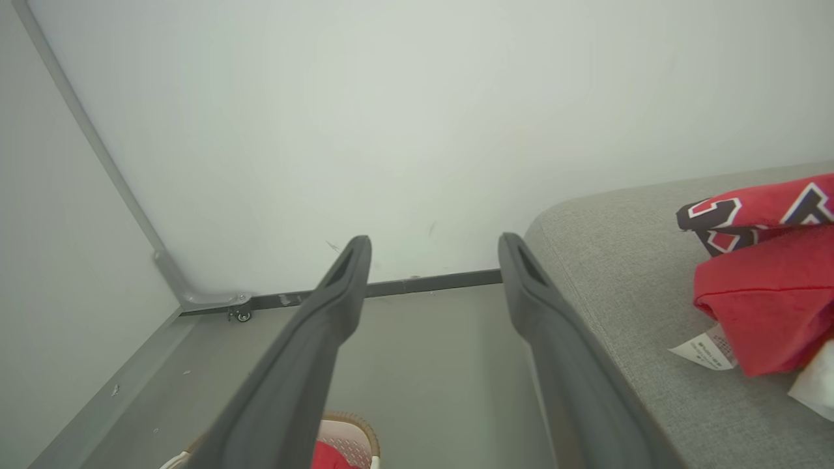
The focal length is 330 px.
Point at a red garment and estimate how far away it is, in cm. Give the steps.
Position in the image: (763, 282)
Opposite edges: (754, 187), (786, 370)
Apparent size = sqrt((786 - 754)**2 + (370 - 187)**2) = 186 px
Physical size ~ 11.4 cm
Distance from the camera = focal length * physical size / apparent size = 330 * 11.4 / 186 = 20.2 cm
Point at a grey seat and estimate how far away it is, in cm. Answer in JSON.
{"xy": [618, 256], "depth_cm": 35.8}
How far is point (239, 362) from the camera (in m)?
0.843
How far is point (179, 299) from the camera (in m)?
0.958
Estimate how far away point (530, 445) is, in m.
0.564
